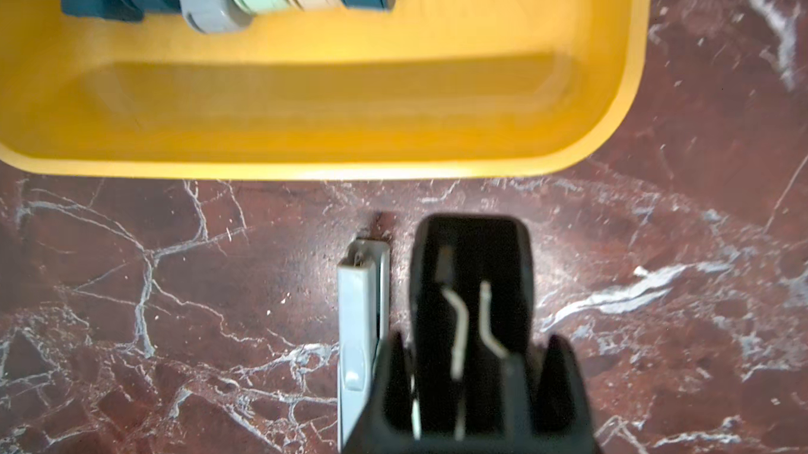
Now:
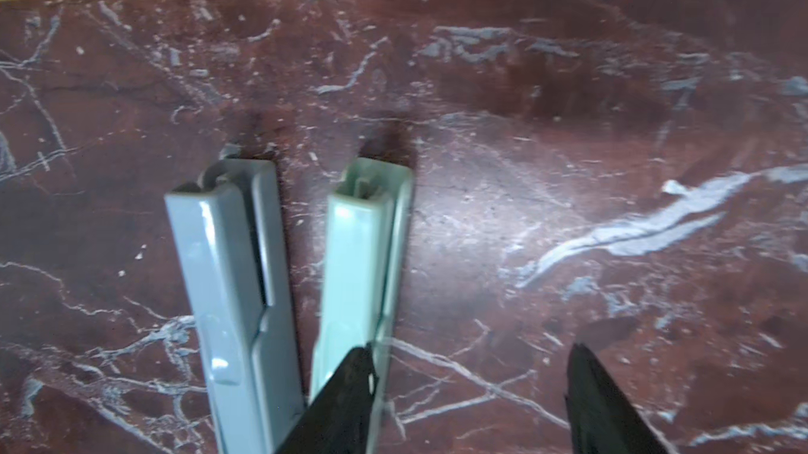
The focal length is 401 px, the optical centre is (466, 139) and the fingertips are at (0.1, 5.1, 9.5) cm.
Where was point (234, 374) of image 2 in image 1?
[360, 383]
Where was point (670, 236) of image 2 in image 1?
[638, 301]
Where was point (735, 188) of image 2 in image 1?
[677, 273]
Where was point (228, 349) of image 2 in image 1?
[359, 367]
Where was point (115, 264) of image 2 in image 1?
[265, 306]
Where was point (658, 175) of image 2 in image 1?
[631, 263]
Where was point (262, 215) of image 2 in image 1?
[383, 279]
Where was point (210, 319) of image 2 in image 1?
[351, 346]
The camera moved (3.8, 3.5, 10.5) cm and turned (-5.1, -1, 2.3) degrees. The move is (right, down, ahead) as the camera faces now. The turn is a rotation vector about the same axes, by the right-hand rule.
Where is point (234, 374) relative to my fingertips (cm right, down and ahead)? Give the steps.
Match in image 1: (360, 383)
Lens distortion: small
With the camera's turn undone = (360, 383) rotated by (5.1, 1, -2.3) degrees = (381, 339)
Shift in x = 381 - 234 = 147 px
Pixels from centre = 381 - 466 = -85 px
Depth = (focal length * move right - pixels from centre * move ahead) / shift = (401 * 3.8 - (-85) * 10.5) / 147 = (1523.8 - (-892.5)) / 147 = 2416.3 / 147 = 16.4 cm
Right of the camera: about -9.5 cm
Down from the camera: about 9.0 cm
From the fingertips = (right, down, depth) - fingertips = (-9.5, 9.0, 16.4) - (0.1, 5.1, 9.5) = (-9.6, 3.9, 6.9) cm
Between the fingers? no
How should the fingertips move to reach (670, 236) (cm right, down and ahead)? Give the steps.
Match in image 1: (638, 301)
Lens distortion: small, but non-square pixels can throw off triangulation
Estimated depth: about 16.8 cm
Right of the camera: about 8.6 cm
Down from the camera: about 3.8 cm
From the fingertips = (right, down, depth) - fingertips = (8.6, 3.8, 16.8) - (0.1, 5.1, 9.5) = (8.5, -1.3, 7.3) cm
Between the fingers? no
